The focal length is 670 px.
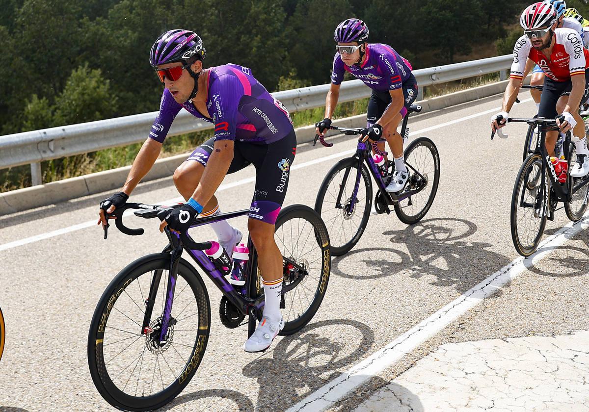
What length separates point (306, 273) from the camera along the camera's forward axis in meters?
4.87

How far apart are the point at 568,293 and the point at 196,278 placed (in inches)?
120

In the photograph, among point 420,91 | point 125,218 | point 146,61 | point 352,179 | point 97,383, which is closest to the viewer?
point 97,383

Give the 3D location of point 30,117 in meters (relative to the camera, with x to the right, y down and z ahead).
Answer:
(-19.65, -6.60, 49.75)

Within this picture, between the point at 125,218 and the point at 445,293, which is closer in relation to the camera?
the point at 445,293

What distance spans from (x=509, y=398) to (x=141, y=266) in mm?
2209

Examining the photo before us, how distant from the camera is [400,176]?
6.78 meters

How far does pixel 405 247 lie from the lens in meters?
6.51

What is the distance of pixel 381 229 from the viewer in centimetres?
705

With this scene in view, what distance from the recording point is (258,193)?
4277 millimetres

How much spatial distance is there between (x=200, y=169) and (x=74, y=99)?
167 ft

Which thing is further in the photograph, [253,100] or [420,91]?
[420,91]

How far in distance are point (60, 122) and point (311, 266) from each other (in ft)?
161

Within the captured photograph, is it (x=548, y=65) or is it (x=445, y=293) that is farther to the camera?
(x=548, y=65)

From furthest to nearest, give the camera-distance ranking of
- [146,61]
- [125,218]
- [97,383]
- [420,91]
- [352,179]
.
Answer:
[146,61]
[420,91]
[125,218]
[352,179]
[97,383]

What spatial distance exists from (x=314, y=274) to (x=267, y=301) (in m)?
0.68

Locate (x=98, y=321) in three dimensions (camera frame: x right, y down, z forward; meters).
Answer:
(-1.04, 0.61, 3.54)

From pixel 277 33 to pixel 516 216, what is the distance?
202 ft

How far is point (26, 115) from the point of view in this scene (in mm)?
51688

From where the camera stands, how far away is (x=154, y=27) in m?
65.0

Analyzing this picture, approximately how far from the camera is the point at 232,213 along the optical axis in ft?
13.5

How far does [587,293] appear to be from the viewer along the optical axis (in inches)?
207

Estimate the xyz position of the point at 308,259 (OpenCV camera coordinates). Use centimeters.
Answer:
(10, 39, 494)
